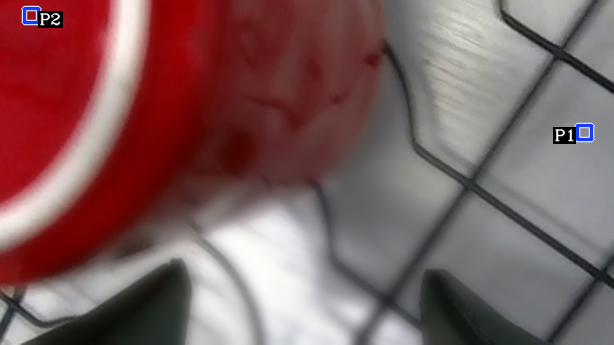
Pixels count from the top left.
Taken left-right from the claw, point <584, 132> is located 6.8 cm to the right.
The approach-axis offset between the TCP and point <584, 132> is 3.5 cm.
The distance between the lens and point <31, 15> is 8.1 cm.
